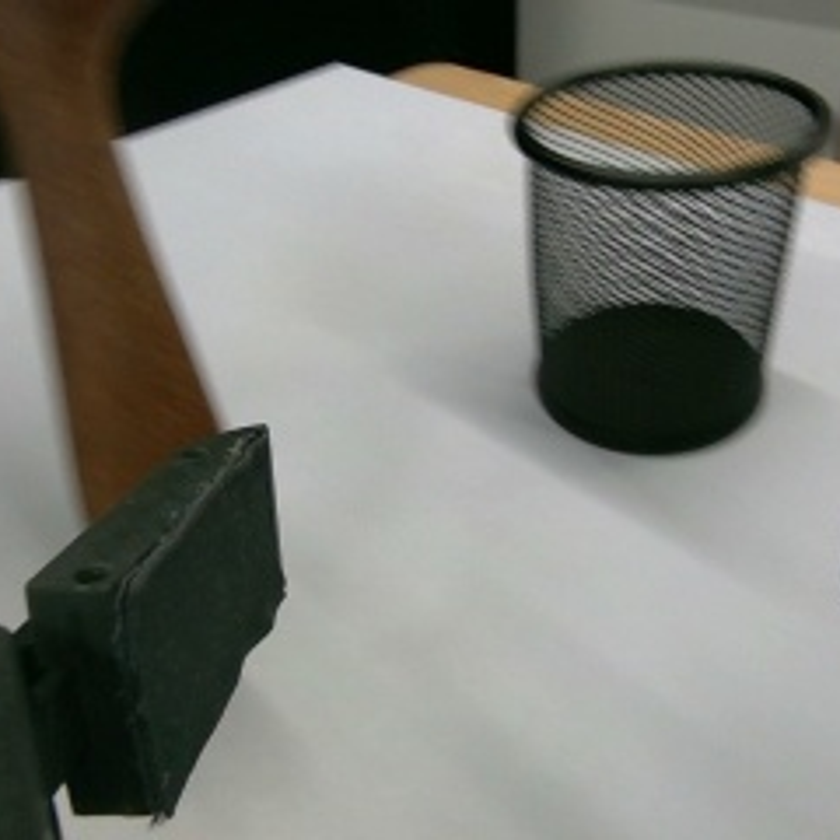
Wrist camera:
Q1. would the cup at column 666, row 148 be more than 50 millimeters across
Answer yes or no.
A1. Yes.

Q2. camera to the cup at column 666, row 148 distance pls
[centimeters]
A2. 25.7 centimeters.

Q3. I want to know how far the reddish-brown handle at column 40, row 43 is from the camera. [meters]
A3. 0.125 meters.

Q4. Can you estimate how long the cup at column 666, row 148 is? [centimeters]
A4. 12.5 centimeters.

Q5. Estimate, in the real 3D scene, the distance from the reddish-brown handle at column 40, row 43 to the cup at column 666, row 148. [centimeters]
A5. 19.0 centimeters.

